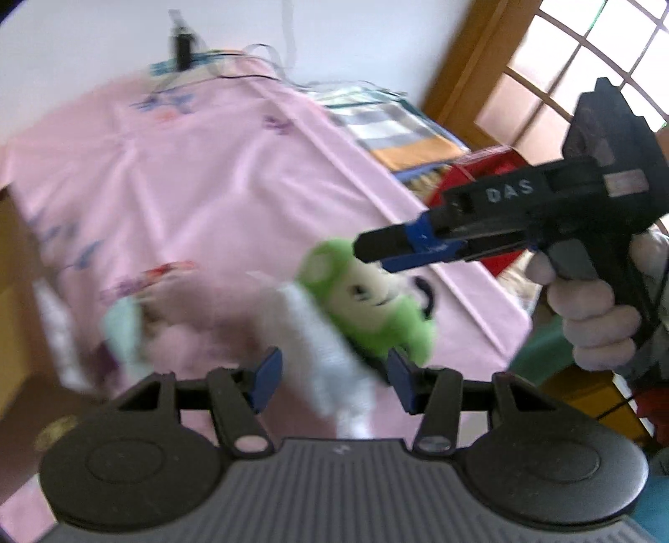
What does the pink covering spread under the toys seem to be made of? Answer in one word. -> Fabric
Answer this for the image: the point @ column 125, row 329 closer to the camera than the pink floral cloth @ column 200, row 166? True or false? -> True.
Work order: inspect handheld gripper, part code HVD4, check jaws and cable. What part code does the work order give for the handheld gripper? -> HVD4
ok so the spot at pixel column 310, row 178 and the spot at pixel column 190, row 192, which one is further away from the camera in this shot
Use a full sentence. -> For the spot at pixel column 310, row 178 versus the spot at pixel column 190, row 192, the deeper object is the spot at pixel column 310, row 178.
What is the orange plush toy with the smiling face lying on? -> The toy is green; it's on a pink cloth
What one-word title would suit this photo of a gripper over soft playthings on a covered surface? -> Toys
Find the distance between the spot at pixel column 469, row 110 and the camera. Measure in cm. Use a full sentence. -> In camera coordinates, the spot at pixel column 469, row 110 has a depth of 122.6 centimeters.
